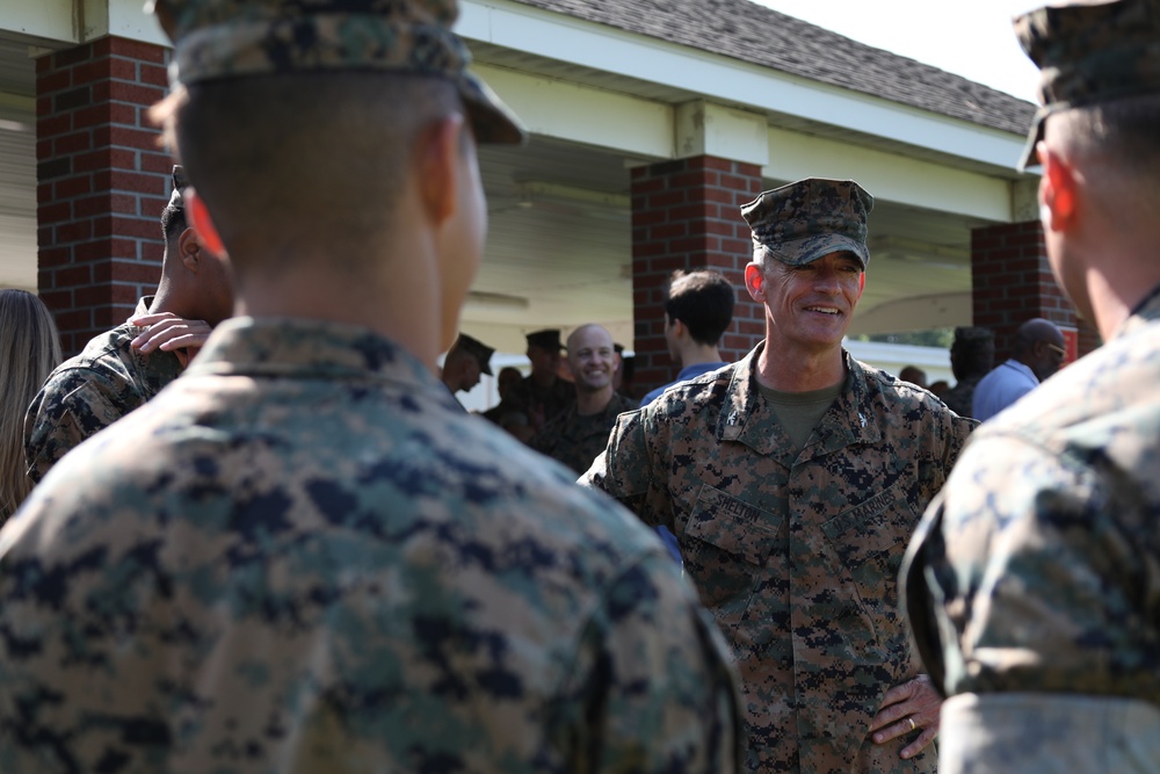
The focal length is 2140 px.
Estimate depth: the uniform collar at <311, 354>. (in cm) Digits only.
140.4
